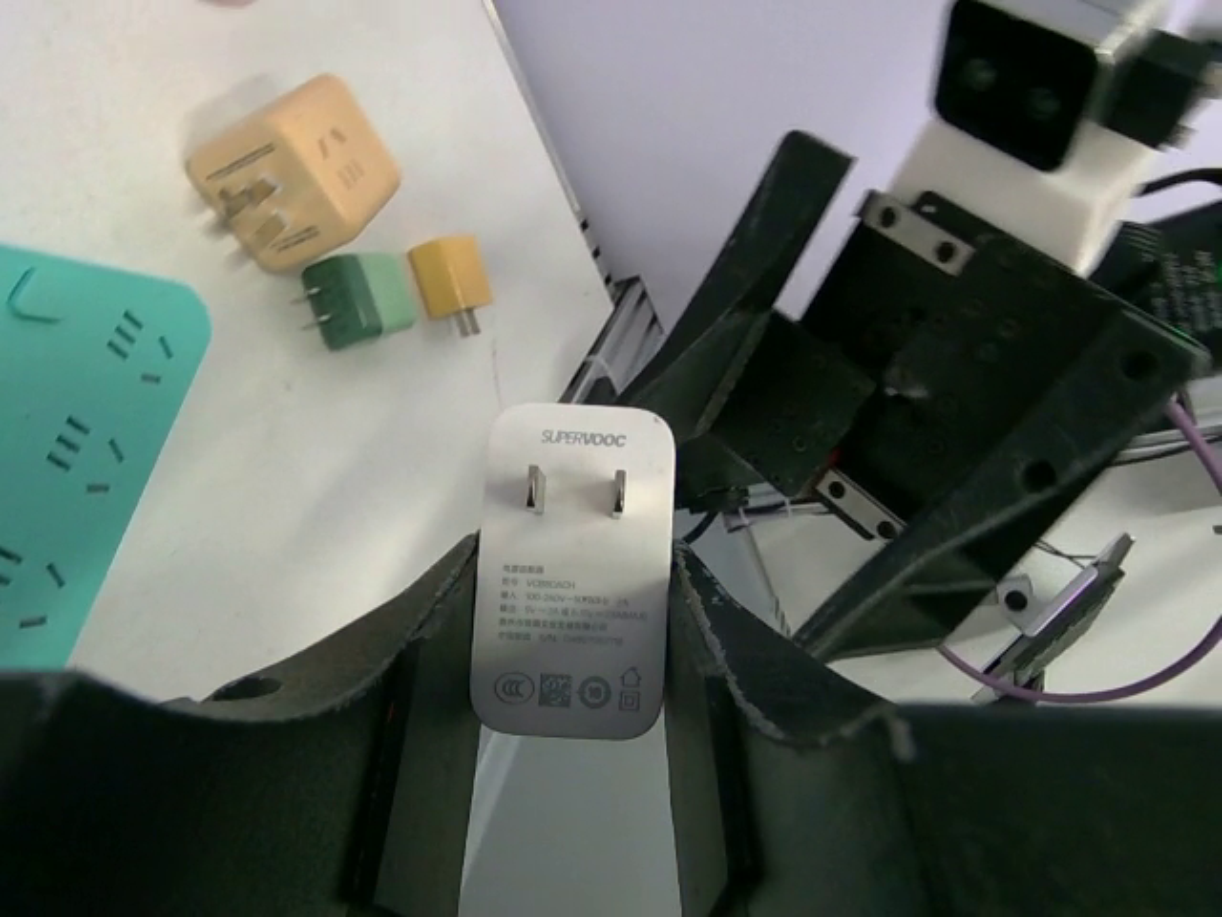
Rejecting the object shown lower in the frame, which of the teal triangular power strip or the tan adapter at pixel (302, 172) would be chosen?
the tan adapter

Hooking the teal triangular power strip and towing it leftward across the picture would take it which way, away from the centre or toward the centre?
away from the centre

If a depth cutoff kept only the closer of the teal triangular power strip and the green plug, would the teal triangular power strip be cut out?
no

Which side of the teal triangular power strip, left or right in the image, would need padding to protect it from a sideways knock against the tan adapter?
right

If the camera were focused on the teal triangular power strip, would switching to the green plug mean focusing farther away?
yes

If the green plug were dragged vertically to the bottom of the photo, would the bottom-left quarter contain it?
yes

